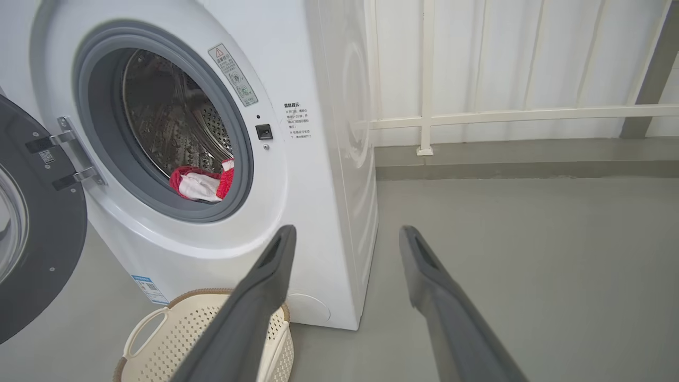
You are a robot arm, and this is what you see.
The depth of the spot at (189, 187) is 0.531 meters.
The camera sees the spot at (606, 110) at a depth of 0.984 meters.
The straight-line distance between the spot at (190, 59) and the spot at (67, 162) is 0.336 meters.
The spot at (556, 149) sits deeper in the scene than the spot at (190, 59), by 0.719 meters.
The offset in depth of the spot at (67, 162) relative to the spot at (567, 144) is -0.628 meters.
